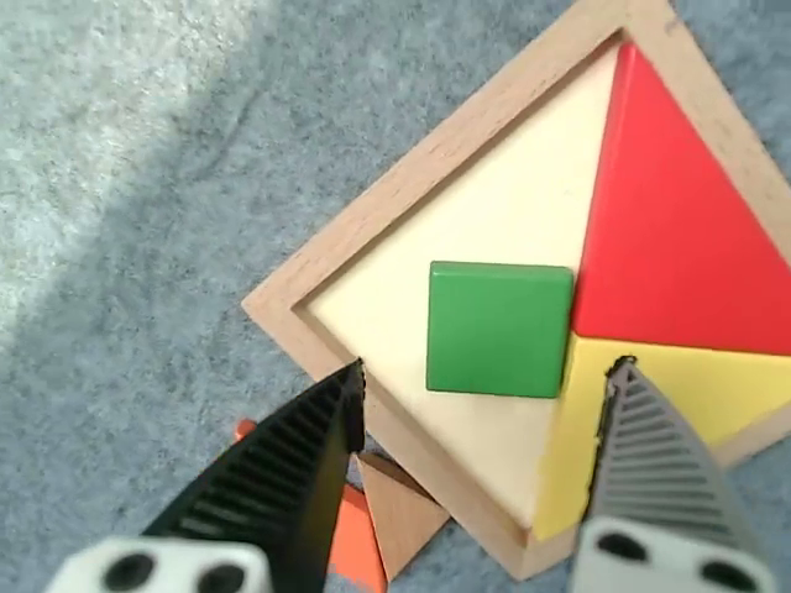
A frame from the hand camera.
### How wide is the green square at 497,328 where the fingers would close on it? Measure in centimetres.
My estimate is 3.6 cm.

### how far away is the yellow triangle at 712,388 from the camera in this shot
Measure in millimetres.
145 mm from the camera.

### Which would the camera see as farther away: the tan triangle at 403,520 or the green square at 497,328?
The tan triangle is deeper.

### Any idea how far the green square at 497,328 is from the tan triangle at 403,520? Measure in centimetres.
I'd say 7.0 cm.

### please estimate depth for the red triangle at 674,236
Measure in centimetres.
It's 13.2 cm away.

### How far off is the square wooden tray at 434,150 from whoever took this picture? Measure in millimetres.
About 130 mm.

